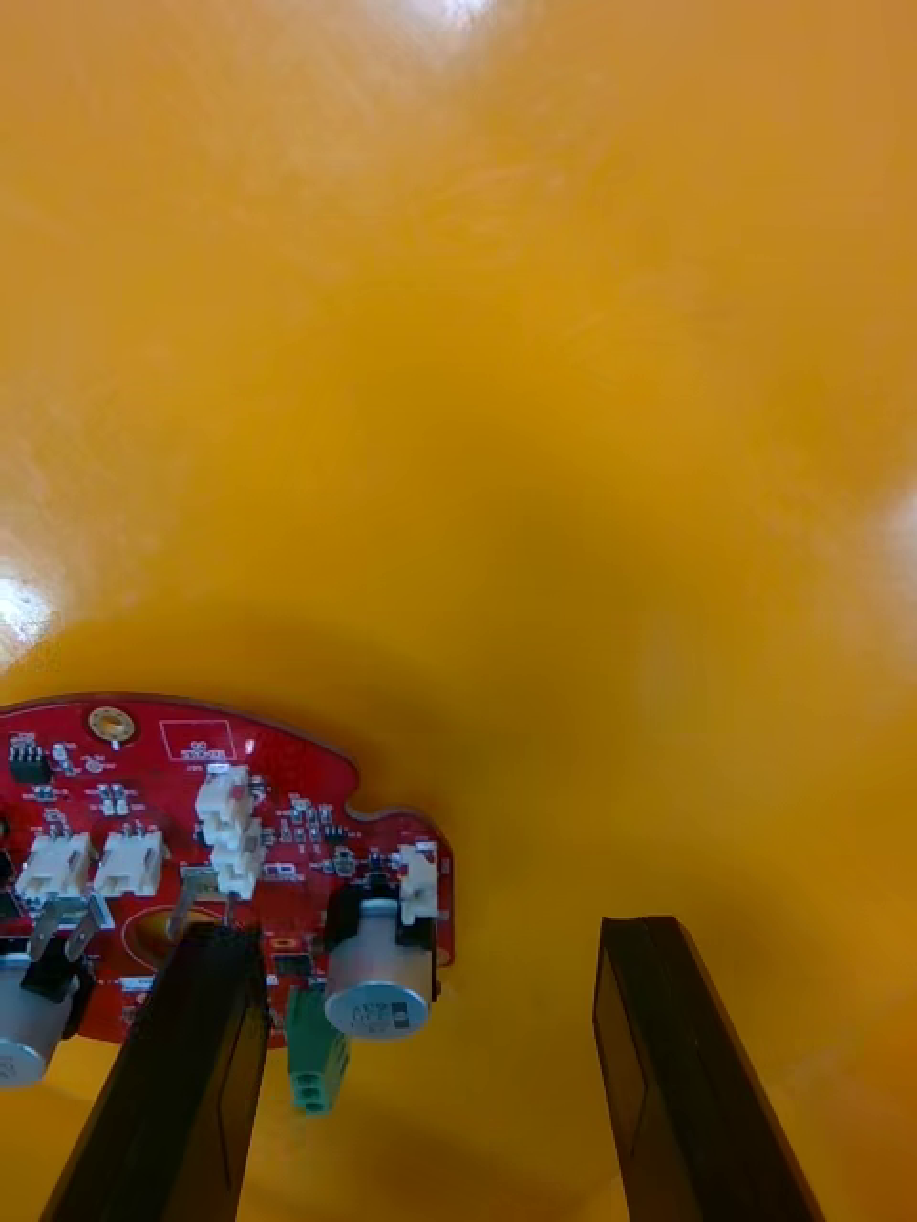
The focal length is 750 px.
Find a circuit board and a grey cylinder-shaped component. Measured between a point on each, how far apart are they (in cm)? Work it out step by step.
Circuit board: at (62, 770), depth: about 10.5 cm
Grey cylinder-shaped component: at (367, 986), depth: about 10.7 cm
Gap across the image: about 5.3 cm
Depth gap = 10.7 - 10.5 = 0.2 cm
Straight-line distance = sqrt(gap across the image^2 + depth gap^2) = sqrt(5.3^2 + 0.2^2) = 5.3 cm
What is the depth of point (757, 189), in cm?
9.0
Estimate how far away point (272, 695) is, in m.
0.12
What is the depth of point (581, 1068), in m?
0.15
